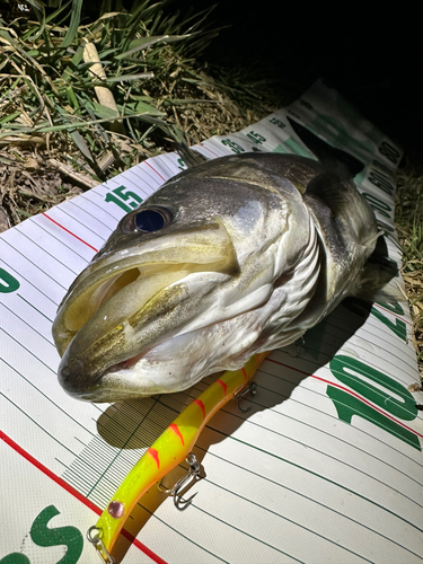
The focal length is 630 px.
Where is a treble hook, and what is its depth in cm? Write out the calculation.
Location: (182, 484)
Edge pixels: (175, 507), (194, 455)
Size in pixels = sqrt((194 - 175)**2 + (507 - 455)**2) = 55 px
True size ~ 2.3 cm
Depth = focal length * true size / size in pixels = 630 * 2.3 / 55 = 26.3 cm
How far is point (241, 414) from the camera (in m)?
0.29
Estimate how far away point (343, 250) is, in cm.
31.3
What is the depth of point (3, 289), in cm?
30.6
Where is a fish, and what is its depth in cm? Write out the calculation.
Location: (216, 274)
Edge pixels: (60, 362), (361, 196)
Size in pixels = sqrt((361 - 60)**2 + (362 - 196)**2) = 344 px
True size ~ 13.1 cm
Depth = focal length * true size / size in pixels = 630 * 13.1 / 344 = 24.0 cm
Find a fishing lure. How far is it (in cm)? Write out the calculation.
Location: (168, 456)
Edge pixels: (94, 544), (265, 352)
Size in pixels = sqrt((265 - 94)**2 + (544 - 352)**2) = 257 px
True size ~ 10.1 cm
Depth = focal length * true size / size in pixels = 630 * 10.1 / 257 = 24.8 cm
